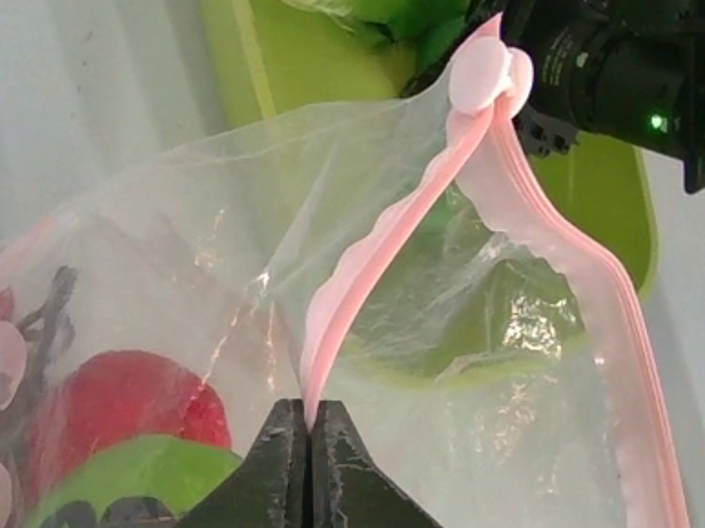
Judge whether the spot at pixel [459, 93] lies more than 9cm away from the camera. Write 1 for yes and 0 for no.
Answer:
1
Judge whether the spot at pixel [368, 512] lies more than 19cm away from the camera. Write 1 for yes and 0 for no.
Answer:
0
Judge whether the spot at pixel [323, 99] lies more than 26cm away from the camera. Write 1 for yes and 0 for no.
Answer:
1
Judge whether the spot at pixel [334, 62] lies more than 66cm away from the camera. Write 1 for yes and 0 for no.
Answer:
0
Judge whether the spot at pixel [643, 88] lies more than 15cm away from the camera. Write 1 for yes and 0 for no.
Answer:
1
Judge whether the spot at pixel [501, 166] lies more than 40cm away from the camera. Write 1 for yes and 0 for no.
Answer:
0
